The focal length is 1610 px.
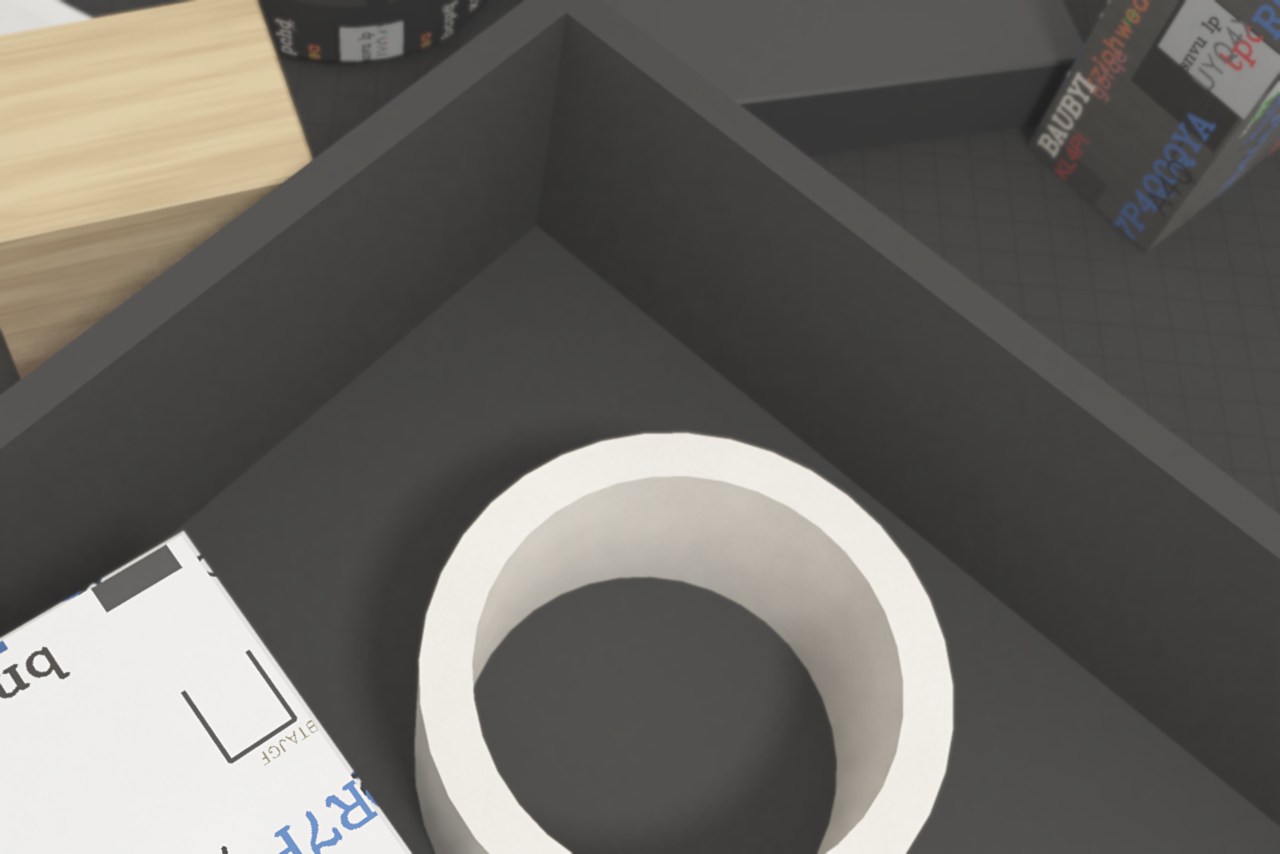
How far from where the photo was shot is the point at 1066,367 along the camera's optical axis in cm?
29.2

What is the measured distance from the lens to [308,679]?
0.32m

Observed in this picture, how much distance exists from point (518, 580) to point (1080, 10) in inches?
9.59

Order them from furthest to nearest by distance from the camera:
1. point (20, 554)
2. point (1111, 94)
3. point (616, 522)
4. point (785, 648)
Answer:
point (1111, 94)
point (785, 648)
point (616, 522)
point (20, 554)

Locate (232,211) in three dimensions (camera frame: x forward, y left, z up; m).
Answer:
(0.308, 0.078, 0.041)

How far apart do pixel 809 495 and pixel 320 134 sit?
6.35 inches

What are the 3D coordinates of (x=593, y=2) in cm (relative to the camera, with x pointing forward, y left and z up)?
(31.7, 0.9, 8.4)

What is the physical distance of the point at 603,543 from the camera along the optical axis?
0.32 metres

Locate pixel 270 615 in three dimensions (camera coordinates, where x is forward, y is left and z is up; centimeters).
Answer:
(32.4, 7.4, -3.8)

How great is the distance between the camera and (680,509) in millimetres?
310

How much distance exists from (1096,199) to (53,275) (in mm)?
249

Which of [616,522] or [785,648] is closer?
[616,522]

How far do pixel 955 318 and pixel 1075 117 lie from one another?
0.12 meters

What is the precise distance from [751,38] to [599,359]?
88 millimetres

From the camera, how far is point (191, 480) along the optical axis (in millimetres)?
320

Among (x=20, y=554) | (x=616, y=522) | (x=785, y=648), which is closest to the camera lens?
(x=20, y=554)

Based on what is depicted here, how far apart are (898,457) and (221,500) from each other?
14.2 centimetres

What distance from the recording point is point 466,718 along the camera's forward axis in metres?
0.27

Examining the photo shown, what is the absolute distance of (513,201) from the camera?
0.36m

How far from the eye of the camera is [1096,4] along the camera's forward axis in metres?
0.44

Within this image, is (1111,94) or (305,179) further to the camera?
(1111,94)

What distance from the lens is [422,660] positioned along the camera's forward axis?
27.4cm
